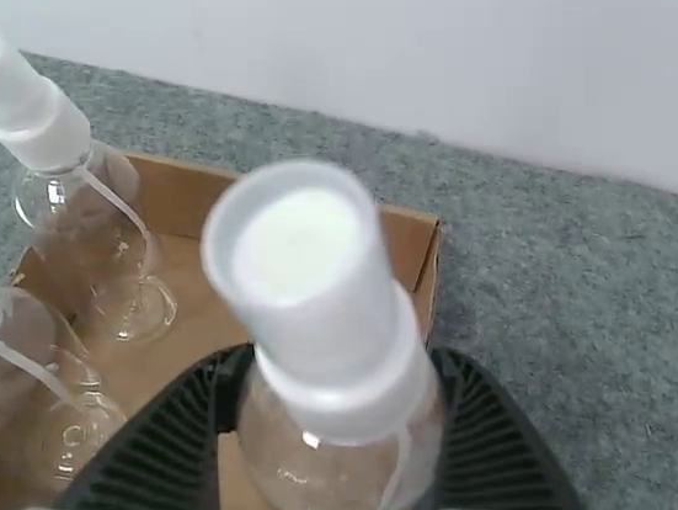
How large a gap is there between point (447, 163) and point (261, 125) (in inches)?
4.31

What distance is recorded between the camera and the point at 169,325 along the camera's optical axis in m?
0.251

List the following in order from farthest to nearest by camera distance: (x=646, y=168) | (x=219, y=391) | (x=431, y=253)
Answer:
(x=646, y=168) → (x=431, y=253) → (x=219, y=391)

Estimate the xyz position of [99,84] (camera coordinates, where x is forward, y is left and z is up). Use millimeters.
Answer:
(334, 145, 103)

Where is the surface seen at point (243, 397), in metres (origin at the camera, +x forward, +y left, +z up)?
(0.113, 0.019, -0.029)

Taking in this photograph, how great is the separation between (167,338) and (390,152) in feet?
0.519

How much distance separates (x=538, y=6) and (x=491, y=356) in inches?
6.49

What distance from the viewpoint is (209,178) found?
0.790ft

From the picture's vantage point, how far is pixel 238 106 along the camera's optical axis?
0.329 metres

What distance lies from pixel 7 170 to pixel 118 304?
0.373ft

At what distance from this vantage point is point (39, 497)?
0.218 m

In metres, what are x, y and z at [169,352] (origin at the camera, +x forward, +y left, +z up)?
(0.245, 0.075, -0.043)

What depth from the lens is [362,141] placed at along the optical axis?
320mm

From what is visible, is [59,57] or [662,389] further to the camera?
[59,57]

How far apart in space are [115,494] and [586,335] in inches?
9.20

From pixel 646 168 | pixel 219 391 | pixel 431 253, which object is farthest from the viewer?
pixel 646 168

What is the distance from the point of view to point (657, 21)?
25.2 cm

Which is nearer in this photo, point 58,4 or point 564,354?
point 564,354

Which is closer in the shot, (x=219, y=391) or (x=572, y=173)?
(x=219, y=391)

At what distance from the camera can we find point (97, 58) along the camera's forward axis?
350 mm

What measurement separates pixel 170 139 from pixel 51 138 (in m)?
0.157

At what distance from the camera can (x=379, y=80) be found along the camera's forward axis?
1.030 ft

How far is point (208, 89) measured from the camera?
34.7 cm
